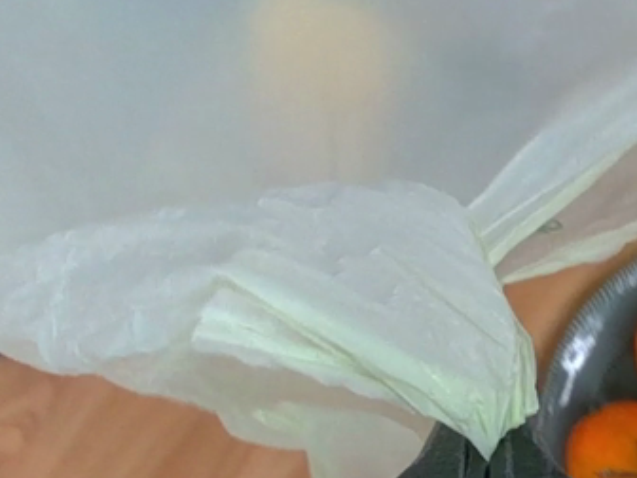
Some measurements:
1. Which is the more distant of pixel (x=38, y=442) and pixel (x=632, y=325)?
pixel (x=38, y=442)
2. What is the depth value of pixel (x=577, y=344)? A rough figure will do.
36 centimetres
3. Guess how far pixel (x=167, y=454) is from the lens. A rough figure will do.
40 centimetres
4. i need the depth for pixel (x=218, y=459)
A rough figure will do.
40 centimetres
